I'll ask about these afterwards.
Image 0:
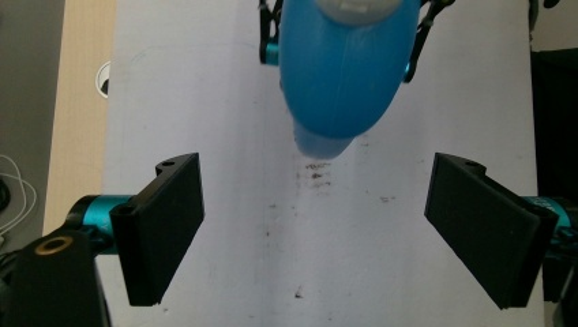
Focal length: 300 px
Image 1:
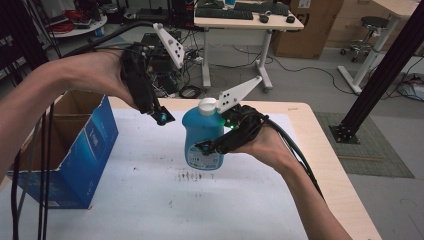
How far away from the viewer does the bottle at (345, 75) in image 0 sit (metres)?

0.106

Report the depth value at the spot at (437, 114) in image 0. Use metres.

0.337

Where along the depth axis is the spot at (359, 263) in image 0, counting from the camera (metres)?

0.328

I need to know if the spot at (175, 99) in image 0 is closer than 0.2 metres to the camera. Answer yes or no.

no

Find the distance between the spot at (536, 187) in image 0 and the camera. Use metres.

0.322

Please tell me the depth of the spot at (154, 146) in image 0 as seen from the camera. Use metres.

0.361

